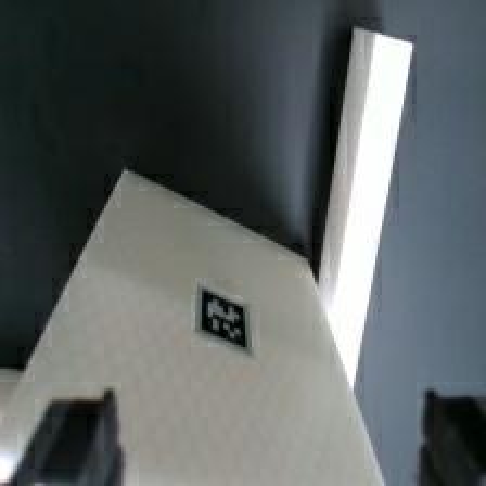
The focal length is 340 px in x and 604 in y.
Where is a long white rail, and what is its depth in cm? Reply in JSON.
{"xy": [369, 152], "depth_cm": 18.5}
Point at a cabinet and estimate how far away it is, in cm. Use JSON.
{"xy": [218, 326], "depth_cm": 13.9}
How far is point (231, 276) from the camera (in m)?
0.169
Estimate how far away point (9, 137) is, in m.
0.196
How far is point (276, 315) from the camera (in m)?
0.162
